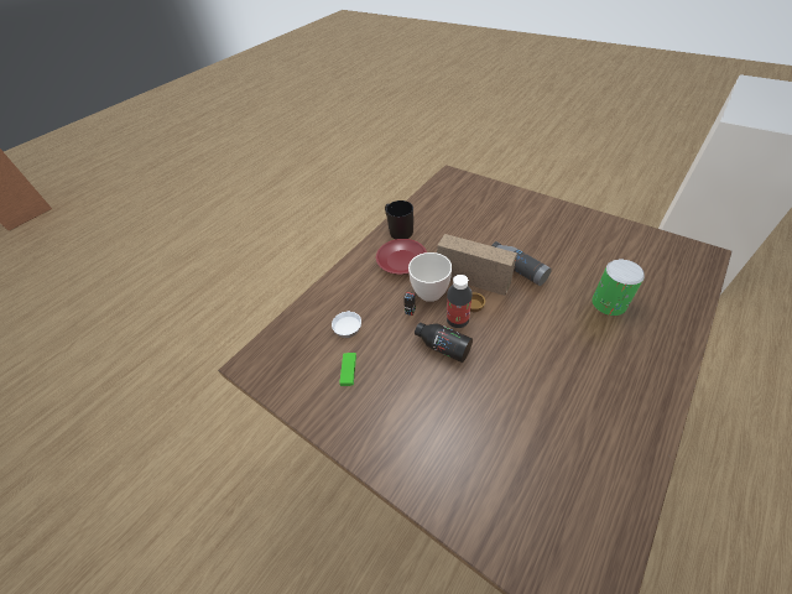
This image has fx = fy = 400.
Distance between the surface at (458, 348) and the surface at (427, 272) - 24.5 cm
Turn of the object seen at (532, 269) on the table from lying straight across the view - 49°
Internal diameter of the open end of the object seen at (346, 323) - 6.6 cm
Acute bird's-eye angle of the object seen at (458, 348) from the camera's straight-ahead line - 54°
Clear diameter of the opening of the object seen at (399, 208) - 7.1 cm
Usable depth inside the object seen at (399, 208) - 8.1 cm
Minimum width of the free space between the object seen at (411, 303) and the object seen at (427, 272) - 1.7 cm
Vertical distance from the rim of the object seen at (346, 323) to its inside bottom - 1.4 cm
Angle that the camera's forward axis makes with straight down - 42°
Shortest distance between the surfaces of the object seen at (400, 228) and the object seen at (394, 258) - 1.3 cm
